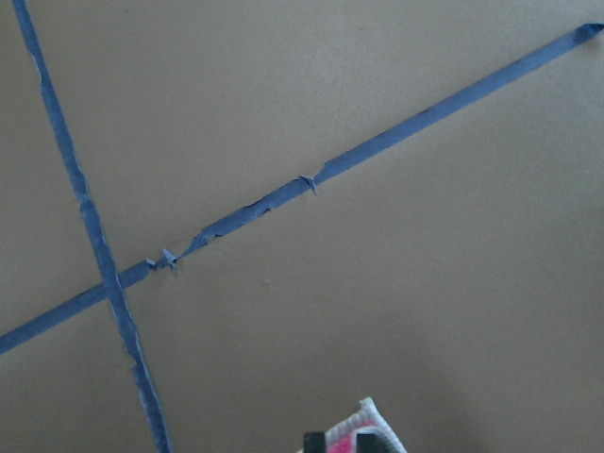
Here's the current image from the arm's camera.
Distance between the point at (582, 209) and the point at (218, 305) please
(Unit: centimeters)
19.7

I'm trying to figure out if the point at (218, 305) or the point at (310, 15) is closer to the camera. Which?
point at (218, 305)

Straight-line distance, the point at (38, 403) to the point at (535, 131) (centimeters)?
31.1

how far apart the point at (529, 336) and the point at (310, 15)
(Unit: centimeters)
23.2

Need the farther of the point at (582, 209) and the point at (137, 123) from the camera.
point at (137, 123)

